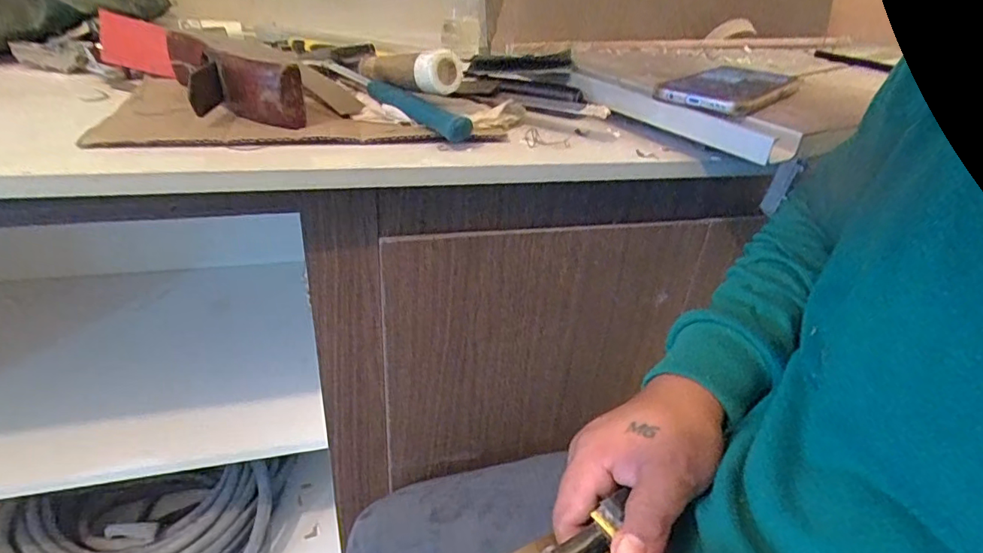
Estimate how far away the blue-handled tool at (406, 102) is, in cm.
47.9
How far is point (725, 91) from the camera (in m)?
0.469
